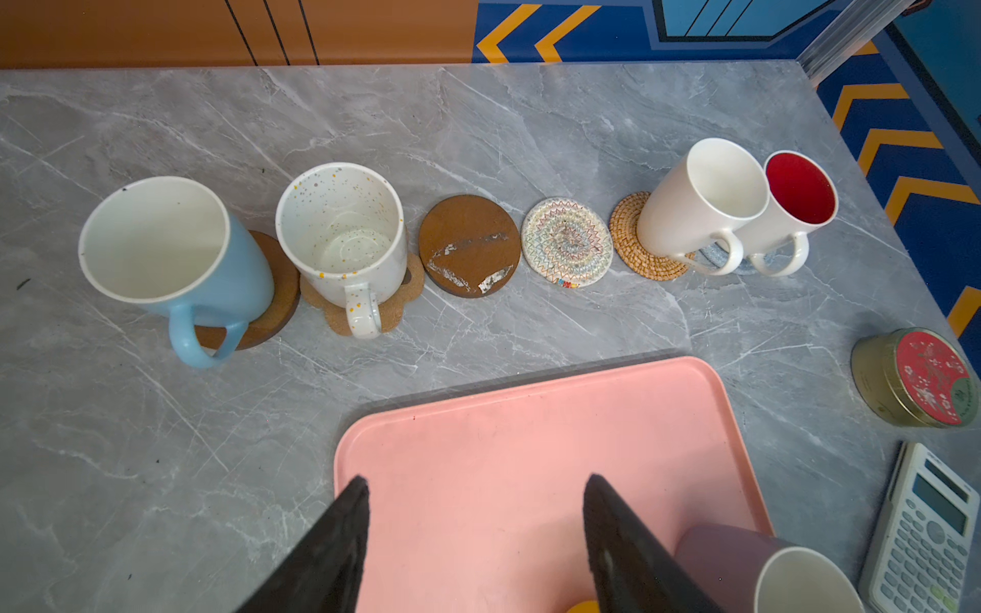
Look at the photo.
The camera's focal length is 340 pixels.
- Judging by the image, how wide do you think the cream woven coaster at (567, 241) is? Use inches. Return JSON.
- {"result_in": 4.2}
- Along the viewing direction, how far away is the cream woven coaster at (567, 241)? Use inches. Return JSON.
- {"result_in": 15.2}
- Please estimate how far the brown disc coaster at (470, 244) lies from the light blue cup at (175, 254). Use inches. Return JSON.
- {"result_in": 9.9}
